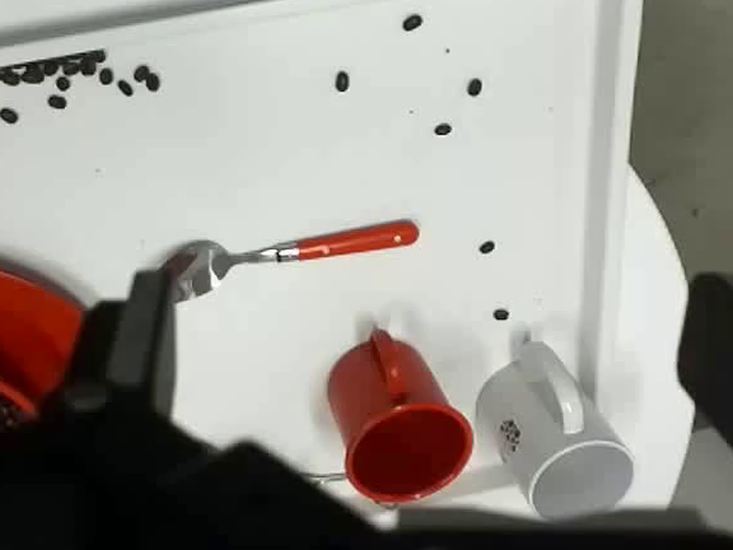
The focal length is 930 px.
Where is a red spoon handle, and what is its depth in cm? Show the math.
Position in the image: (392, 234)
Edges: (297, 249), (417, 230)
Apparent size = sqrt((417 - 297)^2 + (249 - 230)^2) = 121 px
Physical size: about 8.5 cm
Distance = focal length * physical size / apparent size = 930 * 8.5 / 121 = 65.3 cm
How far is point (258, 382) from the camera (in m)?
0.699
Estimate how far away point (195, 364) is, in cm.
68.1
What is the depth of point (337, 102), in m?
0.599
